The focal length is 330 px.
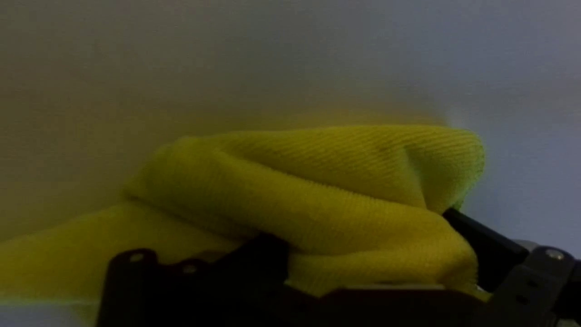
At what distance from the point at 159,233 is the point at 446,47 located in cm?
13.0

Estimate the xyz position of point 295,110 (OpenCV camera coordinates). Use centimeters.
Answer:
(0.1, -2.1, 12.5)

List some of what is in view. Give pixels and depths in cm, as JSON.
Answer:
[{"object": "towel", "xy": [317, 195], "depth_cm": 11.9}]

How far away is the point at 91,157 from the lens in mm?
129

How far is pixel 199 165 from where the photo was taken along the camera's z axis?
12.1 centimetres

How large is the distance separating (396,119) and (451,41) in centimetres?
3.3

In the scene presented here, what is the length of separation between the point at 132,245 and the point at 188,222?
0.023 meters

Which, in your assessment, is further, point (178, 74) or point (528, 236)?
point (528, 236)

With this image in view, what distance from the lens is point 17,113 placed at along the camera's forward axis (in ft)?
0.397

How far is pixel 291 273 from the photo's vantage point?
0.123 metres

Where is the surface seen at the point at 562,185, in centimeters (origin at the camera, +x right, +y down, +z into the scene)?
(11.7, 0.9, 14.4)

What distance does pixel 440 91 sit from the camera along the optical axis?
126 mm

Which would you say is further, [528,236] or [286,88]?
[528,236]

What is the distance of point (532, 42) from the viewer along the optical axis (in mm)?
121

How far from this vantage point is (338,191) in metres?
0.122

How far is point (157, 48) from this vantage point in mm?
115
